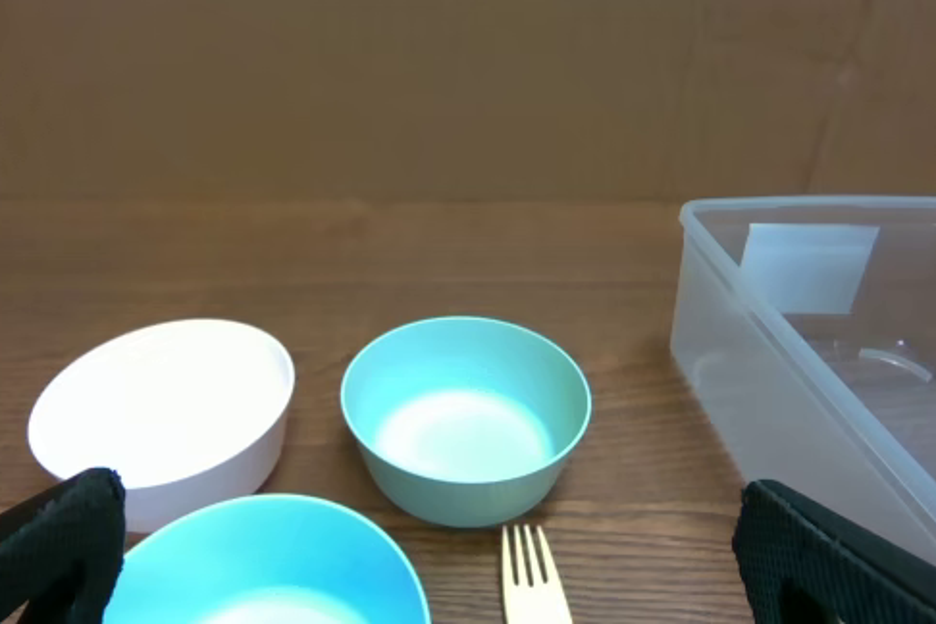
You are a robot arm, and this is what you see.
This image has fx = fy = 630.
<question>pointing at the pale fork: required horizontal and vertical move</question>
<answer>Right by 2 in, down by 6 in.</answer>
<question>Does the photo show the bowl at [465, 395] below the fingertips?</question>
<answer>No.</answer>
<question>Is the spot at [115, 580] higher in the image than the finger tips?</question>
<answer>No.</answer>
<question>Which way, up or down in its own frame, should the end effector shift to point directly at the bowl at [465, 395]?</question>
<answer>Down.</answer>
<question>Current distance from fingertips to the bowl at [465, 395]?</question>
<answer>10 in.</answer>
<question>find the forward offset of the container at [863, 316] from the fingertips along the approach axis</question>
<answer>11 in.</answer>
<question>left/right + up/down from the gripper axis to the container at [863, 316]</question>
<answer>Right by 11 in, down by 5 in.</answer>
